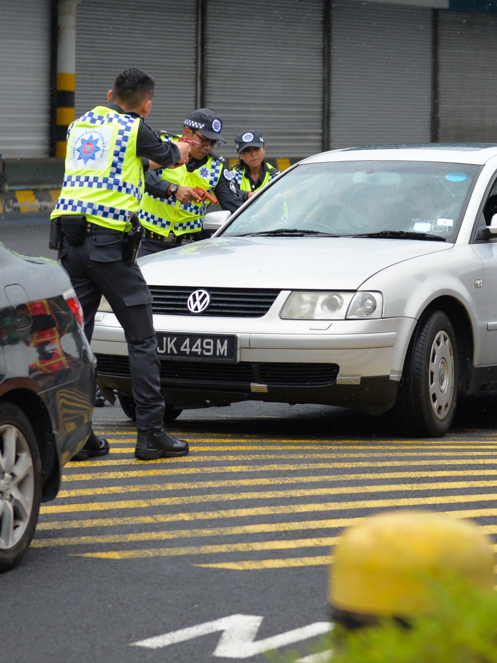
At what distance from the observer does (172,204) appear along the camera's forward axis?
17359 millimetres

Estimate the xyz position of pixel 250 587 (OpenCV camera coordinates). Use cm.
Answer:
(0, 82, 814)

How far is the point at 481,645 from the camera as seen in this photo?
349 cm

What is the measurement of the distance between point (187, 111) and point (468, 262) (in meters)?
37.5

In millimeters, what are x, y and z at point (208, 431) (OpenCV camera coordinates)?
(-227, 561, 14212)

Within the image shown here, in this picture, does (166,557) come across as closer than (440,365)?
Yes

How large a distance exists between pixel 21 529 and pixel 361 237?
20.8 ft

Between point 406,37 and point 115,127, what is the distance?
49.6 metres

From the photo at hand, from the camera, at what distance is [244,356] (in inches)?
512

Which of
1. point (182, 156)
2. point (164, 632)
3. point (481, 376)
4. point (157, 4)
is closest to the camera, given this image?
point (164, 632)

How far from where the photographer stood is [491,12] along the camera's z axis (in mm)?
64924

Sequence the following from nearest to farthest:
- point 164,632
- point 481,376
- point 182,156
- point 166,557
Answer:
point 164,632 < point 166,557 < point 182,156 < point 481,376

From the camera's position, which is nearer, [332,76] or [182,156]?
[182,156]

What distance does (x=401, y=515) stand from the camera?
4.15 m

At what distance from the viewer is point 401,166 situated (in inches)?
619

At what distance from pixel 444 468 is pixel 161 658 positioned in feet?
17.4

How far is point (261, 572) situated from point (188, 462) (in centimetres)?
364

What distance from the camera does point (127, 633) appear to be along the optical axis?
7.22 metres

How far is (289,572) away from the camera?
8.49m

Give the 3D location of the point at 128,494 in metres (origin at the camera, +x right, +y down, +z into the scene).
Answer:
(-0.52, 0.70, 10.85)

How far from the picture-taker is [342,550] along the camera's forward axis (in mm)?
4004

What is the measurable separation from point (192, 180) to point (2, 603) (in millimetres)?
10095

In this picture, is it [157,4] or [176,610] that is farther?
[157,4]
